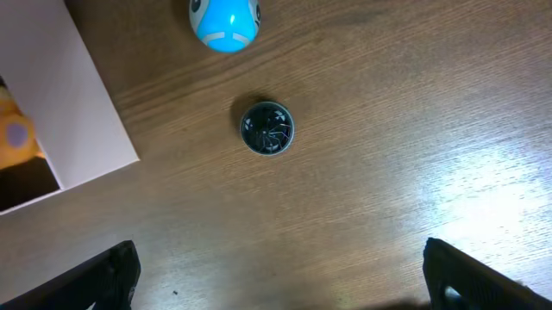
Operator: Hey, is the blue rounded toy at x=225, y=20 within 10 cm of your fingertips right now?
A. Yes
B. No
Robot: B
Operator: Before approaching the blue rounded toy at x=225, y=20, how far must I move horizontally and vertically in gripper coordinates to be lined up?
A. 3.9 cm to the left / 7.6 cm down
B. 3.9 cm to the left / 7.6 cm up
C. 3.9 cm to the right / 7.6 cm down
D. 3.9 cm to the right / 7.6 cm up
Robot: B
